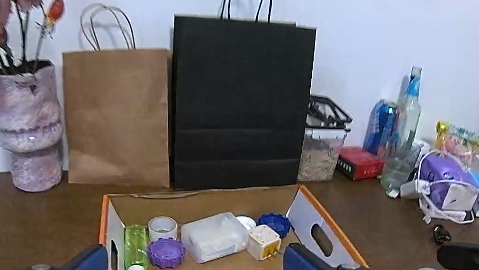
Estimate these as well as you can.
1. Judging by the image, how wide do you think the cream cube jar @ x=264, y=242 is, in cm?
5.1 centimeters or so.
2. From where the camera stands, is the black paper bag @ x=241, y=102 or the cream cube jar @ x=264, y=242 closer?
The nearer one is the cream cube jar.
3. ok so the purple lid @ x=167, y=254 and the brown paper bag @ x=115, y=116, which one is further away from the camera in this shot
Farther: the brown paper bag
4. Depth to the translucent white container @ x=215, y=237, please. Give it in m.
I'd say 0.504 meters.
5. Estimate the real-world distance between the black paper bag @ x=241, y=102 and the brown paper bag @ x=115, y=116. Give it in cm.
Looks like 23.5 centimeters.
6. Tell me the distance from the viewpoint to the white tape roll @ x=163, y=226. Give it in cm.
Depth: 55.5 centimeters.
